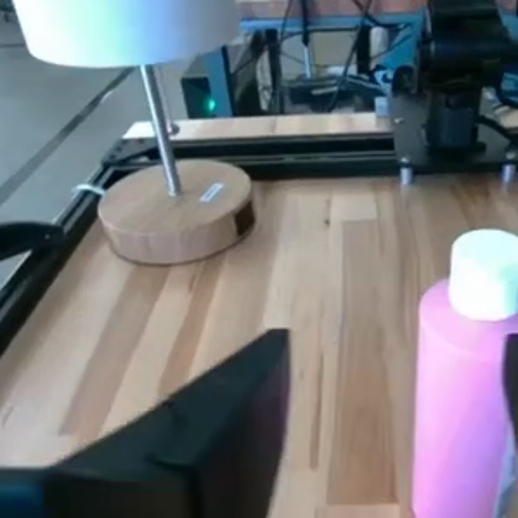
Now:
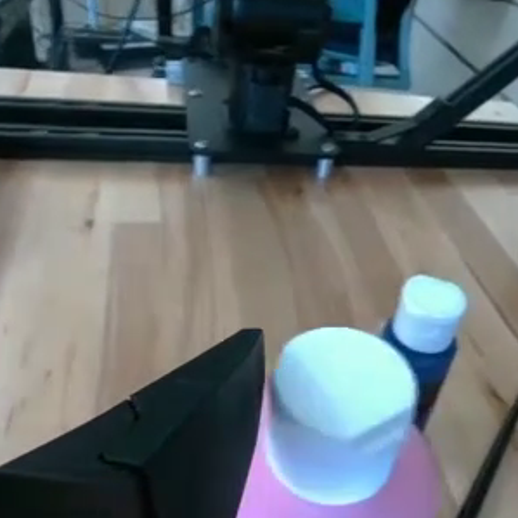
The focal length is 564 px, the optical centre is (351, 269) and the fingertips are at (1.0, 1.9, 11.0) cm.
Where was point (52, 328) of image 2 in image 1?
[308, 289]
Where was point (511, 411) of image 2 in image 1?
out of view
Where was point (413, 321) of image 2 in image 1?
out of view
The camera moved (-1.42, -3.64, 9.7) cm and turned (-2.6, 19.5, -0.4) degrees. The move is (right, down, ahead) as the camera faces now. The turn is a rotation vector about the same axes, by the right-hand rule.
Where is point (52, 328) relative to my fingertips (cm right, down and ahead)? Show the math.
Match in image 1: (308, 289)
Lens distortion: small
Corrected for the turn = (308, 289) rotated by (2.6, -19.5, 0.4) degrees = (102, 263)
Disparity in y = 263 - 328 = -65 px
Pixels from centre = 263 - 269 = -6 px
Depth = (focal length × move down - pixels from centre × move ahead) / disparity = (564 × (-3.64) - (-6) × 9.7) / (-65) = (-2052.96 - (-58.2)) / (-65) = -1994.76 / (-65) = 30.7 cm
Right of the camera ≈ -16.5 cm
Down from the camera ≈ 3.2 cm
Offset = (right, down, depth) - fingertips = (-16.5, 3.2, 30.7) - (1.0, 1.9, 11.0) = (-17.5, 1.3, 19.7) cm
Between the fingers? no
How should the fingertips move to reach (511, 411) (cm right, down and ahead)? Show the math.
Match in image 1: out of view, so can't triangulate
Estimated depth ≈ 31.3 cm
Right of the camera = (x - centre x) × depth / focal length = (511 - 351) × 31.3 / 564 = 8.9 cm
Down from the camera = (y - centre y) × depth / focal length = (411 - 269) × 31.3 / 564 = 7.9 cm
Offset = (right, down, depth) - fingertips = (8.9, 7.9, 31.3) - (1.0, 1.9, 11.0) = (7.9, 6.0, 20.3) cm
Between the fingers? no
